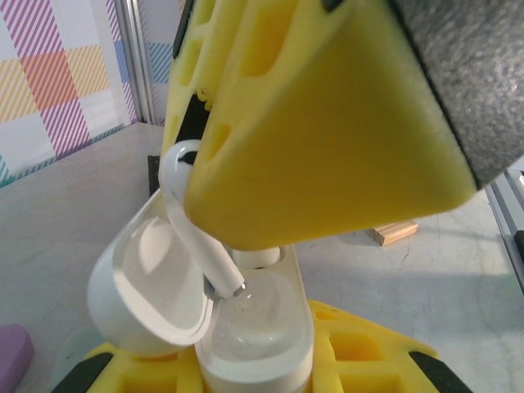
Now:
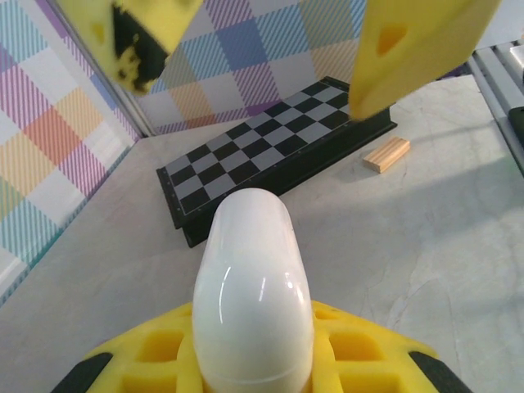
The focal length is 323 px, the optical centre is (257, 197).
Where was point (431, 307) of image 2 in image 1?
out of view
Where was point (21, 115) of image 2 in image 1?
[26, 44]
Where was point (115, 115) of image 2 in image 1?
[122, 88]
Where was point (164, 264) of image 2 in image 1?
hidden
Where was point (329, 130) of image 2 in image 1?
hidden
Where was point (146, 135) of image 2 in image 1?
[146, 121]
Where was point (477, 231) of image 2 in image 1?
[475, 342]
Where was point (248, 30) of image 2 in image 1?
hidden
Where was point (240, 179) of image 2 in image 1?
hidden
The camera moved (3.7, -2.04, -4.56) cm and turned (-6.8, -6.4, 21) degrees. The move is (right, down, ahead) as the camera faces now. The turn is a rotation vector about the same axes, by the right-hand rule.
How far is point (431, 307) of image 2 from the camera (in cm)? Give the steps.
Match in image 1: out of view, so can't triangulate
Depth by eye ≈ 28.0 cm
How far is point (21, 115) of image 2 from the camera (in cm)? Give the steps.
Match in image 1: (26, 44)
Lens distortion: small
Corrected for the turn = (26, 44) rotated by (6.8, 6.4, -21) degrees = (23, 96)
Disparity in y = 96 - 115 = -19 px
Pixels from centre = 96 - 197 = -101 px
Depth = (focal length * move down - pixels from centre * move ahead) / disparity = (323 * (-2.04) - (-101) * (-4.56)) / (-19) = (-658.92 - 460.56) / (-19) = -1119.48 / (-19) = 58.9 cm
